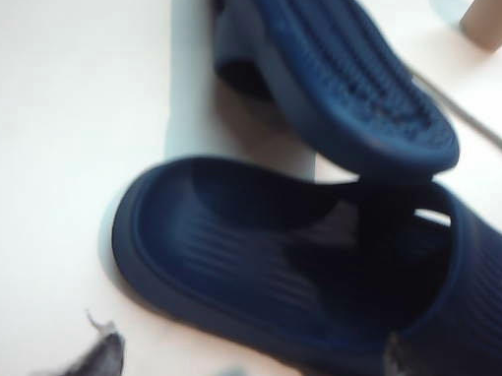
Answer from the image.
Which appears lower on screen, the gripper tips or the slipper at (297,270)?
the gripper tips
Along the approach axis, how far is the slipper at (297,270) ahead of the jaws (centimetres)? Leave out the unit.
11.9
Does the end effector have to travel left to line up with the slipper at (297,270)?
nope
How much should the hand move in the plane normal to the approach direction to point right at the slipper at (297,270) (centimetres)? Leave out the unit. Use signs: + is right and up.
1.0, -8.3
